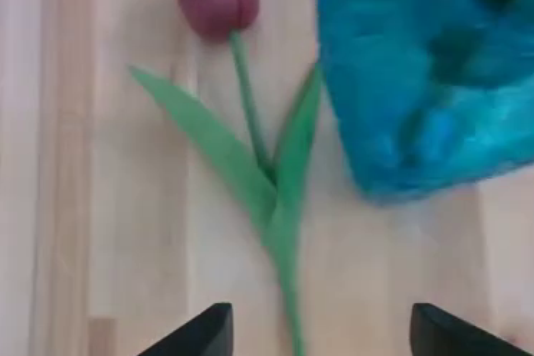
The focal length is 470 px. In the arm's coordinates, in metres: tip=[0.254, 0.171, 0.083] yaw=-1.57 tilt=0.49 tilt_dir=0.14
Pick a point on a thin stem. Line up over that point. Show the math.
Thin stem: at (236, 42)
Going straight down, the gripper lands at: (329, 317)
Offset right in the picture ≈ -0.041 m
Offset up in the picture ≈ 0.126 m
Picture right, in the arm's axes = (cos(yaw), sin(yaw)) = (cos(-1.57), sin(-1.57)) = (0.001, -1.000)
Picture up, in the arm's axes = (-sin(yaw), cos(yaw)) = (1.000, 0.001)
Move = offset right * picture right + offset up * picture up = -0.041 * (0.001, -1.000) + 0.126 * (1.000, 0.001) = (0.126, 0.041) m
Goal = tip + move = (0.254, 0.171) + (0.126, 0.041) = (0.380, 0.212) m
Length of the move = sqrt(0.126^2 + 0.041^2) = 0.133 m
Lined up before moving (within 0.02 m)? 0.133 >= 0.02, so no
